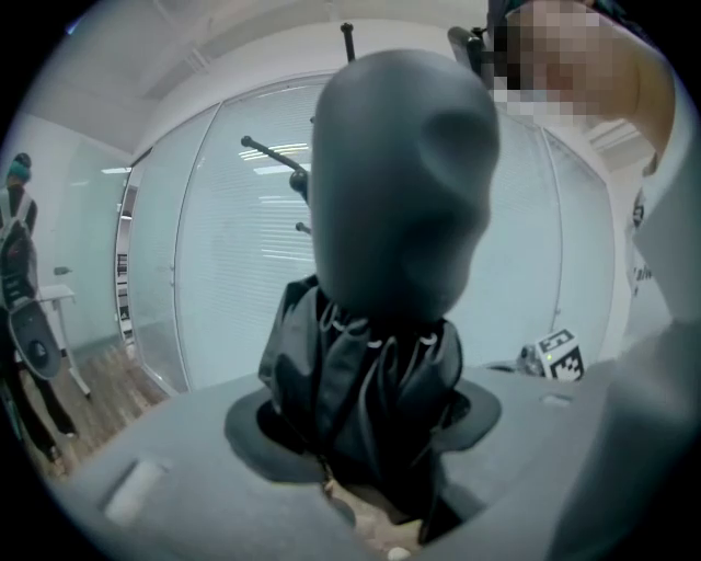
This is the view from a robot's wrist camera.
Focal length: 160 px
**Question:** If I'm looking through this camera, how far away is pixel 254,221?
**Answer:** 686 mm

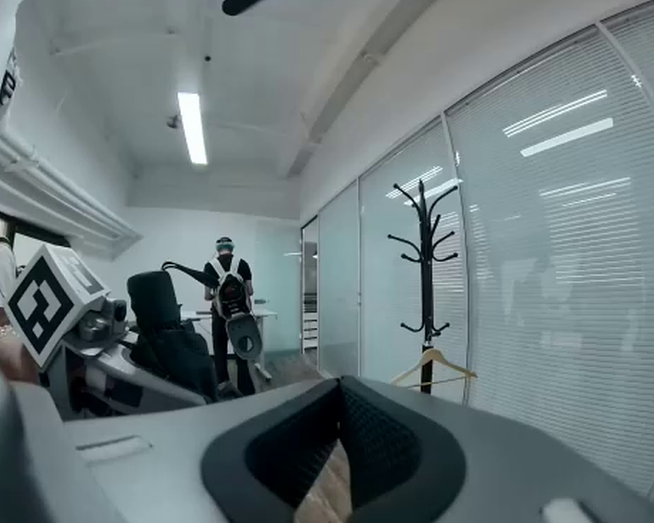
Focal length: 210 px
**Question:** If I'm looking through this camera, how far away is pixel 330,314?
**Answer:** 3044 mm

